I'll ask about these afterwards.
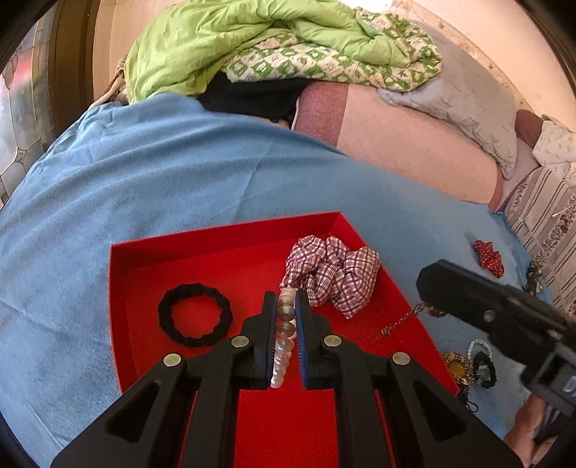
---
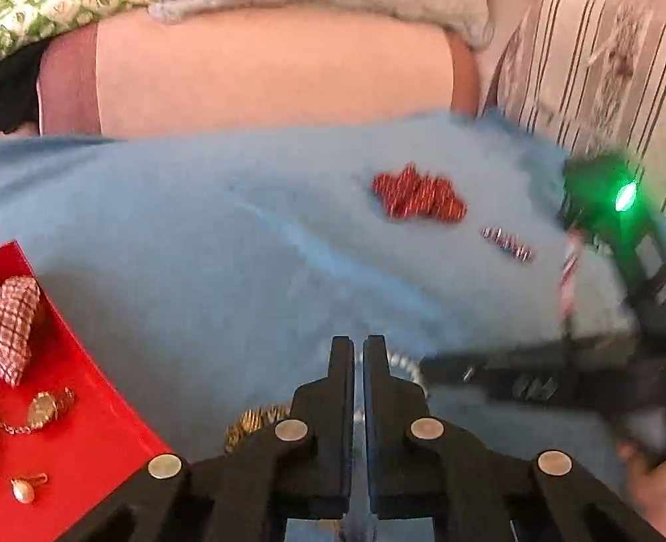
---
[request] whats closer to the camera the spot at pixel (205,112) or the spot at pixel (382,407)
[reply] the spot at pixel (382,407)
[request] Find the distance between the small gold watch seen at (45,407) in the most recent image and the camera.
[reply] 17.9 centimetres
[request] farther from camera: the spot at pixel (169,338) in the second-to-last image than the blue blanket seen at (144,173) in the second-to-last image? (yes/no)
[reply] no
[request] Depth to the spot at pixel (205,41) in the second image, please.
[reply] 50.7 centimetres
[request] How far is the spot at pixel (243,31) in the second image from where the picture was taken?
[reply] 52.7 centimetres
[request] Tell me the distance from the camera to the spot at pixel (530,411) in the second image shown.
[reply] 24.0 centimetres
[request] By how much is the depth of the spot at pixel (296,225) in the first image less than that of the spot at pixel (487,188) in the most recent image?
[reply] 27.7 centimetres
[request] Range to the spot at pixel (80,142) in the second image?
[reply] 45.7 centimetres
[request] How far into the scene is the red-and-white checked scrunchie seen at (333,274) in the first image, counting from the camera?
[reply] 18.4 centimetres
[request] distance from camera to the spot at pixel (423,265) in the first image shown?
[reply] 27.7 centimetres
